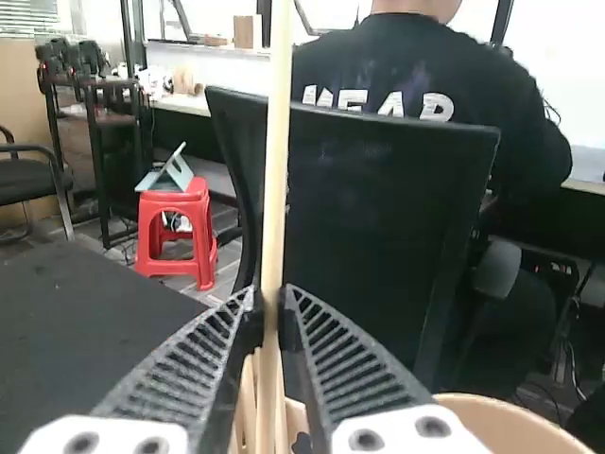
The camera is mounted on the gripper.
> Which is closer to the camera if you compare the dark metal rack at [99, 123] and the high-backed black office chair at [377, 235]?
high-backed black office chair
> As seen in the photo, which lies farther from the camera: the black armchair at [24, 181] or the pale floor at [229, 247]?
pale floor
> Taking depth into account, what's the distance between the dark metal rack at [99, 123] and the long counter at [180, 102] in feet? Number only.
1
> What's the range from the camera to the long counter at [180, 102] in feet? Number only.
6
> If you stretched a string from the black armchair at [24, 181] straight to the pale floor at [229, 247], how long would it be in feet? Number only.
3
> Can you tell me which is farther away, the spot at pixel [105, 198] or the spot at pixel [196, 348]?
spot at pixel [105, 198]
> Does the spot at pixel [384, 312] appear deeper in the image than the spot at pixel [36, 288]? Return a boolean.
true
